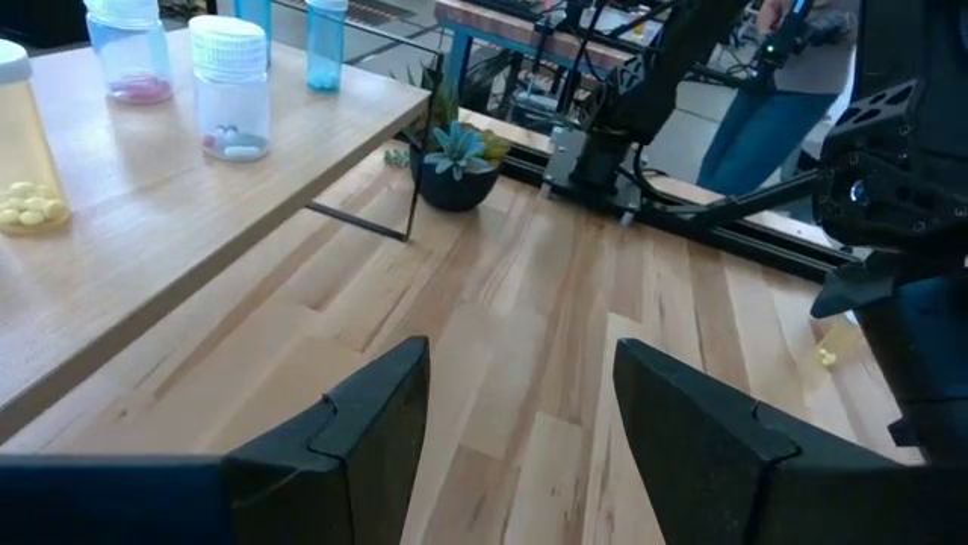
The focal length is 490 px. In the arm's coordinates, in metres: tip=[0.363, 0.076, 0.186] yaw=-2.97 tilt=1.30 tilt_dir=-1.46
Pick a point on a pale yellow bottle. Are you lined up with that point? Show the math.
Pale yellow bottle: at (35, 211)
Where the gripper would land, going straight down: below the image
Gap right in the image ≈ -0.175 m
Gap up in the image ≈ 0.086 m
Image right, in the arm's axes = (cos(yaw), sin(yaw)) = (cos(-2.97), sin(-2.97)) = (-0.985, -0.171)
Image up, in the arm's axes = (-sin(yaw), cos(yaw)) = (0.171, -0.985)
Move = gap right × image right + gap up × image up = -0.175 × (-0.985, -0.171) + 0.086 × (0.171, -0.985) = (0.187, -0.055) m
Goal = tip + move = (0.363, 0.076) + (0.187, -0.055) = (0.550, 0.021) m
Length of the move = √(0.187² + (-0.055)²) = 0.195 m
Lined up (within 0.02 m)? 0.195 ≥ 0.02, so no
